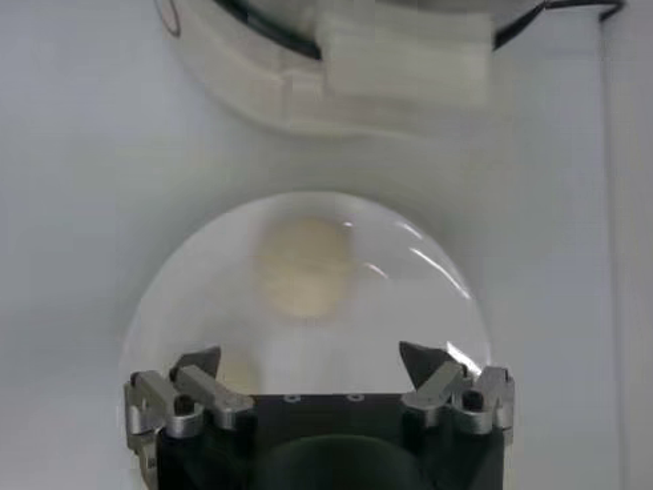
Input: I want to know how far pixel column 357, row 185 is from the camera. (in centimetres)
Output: 40.4 cm.
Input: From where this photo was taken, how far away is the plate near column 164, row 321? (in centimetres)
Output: 33.3 cm.
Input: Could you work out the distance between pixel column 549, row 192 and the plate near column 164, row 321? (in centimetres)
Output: 38.9 cm.
